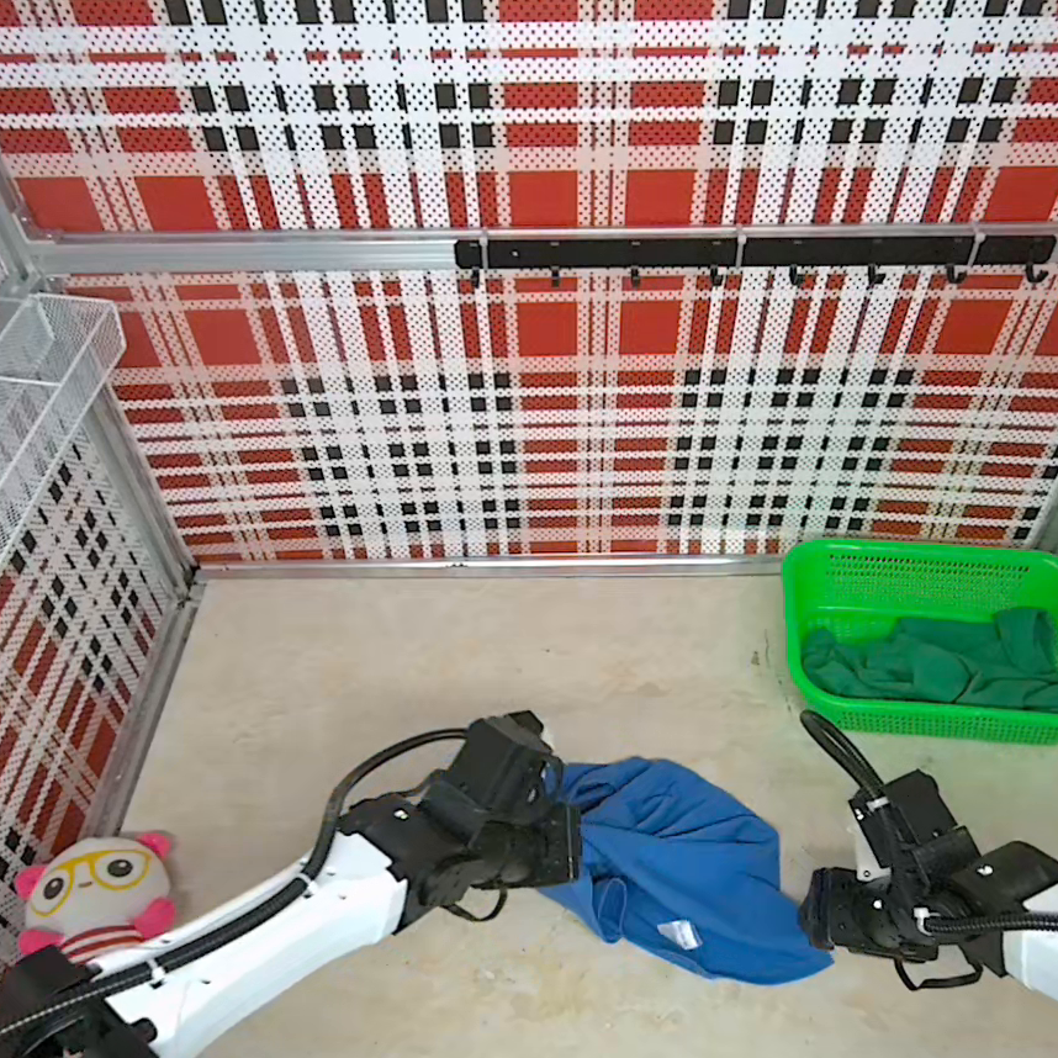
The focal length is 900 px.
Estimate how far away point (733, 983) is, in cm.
86.6
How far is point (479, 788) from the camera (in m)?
0.638
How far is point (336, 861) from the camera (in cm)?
56.1
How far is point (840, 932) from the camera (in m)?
0.753
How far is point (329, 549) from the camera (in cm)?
127.5
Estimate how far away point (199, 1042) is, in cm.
46.3
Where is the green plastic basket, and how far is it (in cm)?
(955, 644), 114.7 cm
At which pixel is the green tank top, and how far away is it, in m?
(1006, 661), 1.109 m
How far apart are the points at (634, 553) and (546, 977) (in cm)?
61.6
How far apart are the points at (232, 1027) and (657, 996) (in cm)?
47.8
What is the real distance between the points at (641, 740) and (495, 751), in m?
0.451
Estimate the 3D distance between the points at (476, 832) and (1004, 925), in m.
0.352
